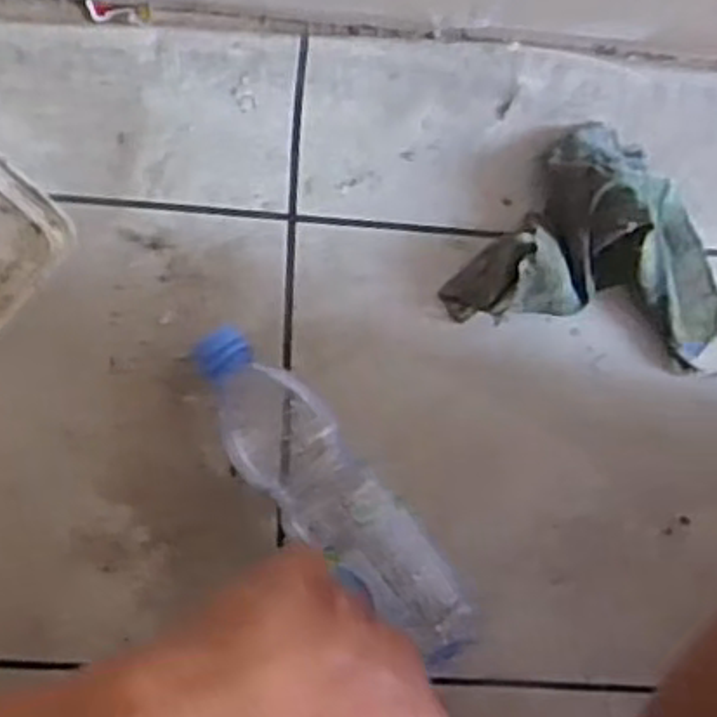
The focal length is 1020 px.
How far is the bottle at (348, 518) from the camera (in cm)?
61.8
